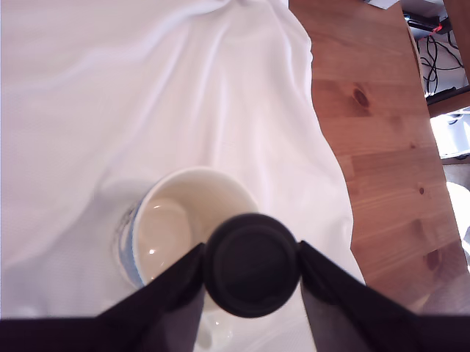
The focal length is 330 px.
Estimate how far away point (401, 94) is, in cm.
54.3
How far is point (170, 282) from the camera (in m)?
0.10
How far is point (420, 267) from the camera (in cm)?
47.1
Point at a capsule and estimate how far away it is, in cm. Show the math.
Location: (251, 263)
Opposite edges: (247, 214), (254, 317)
Size in the image = √((254 - 247)² + (317 - 214)²) = 103 px
Actual size ≈ 3.3 cm
Depth = focal length × actual size / size in the image = 330 × 3.3 / 103 = 10.6 cm
